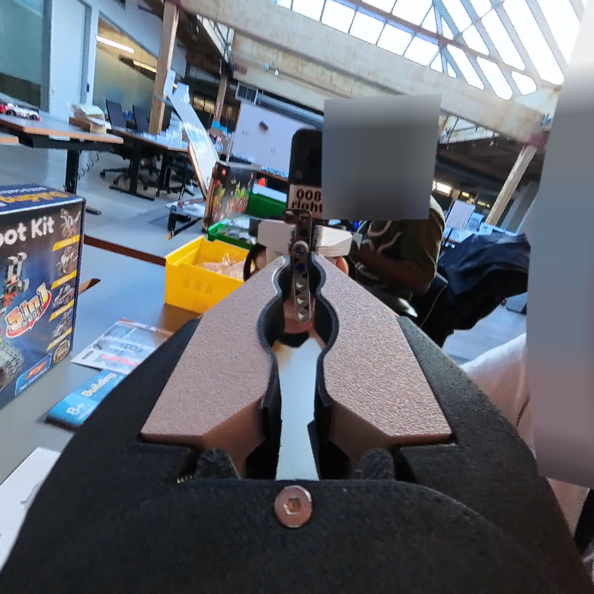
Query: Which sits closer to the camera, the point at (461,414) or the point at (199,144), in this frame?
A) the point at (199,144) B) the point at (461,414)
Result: B) the point at (461,414)
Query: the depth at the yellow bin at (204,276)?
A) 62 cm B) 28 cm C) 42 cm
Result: A) 62 cm
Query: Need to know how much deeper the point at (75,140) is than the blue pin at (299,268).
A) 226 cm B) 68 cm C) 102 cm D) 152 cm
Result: A) 226 cm
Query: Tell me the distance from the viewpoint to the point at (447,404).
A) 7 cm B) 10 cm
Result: A) 7 cm
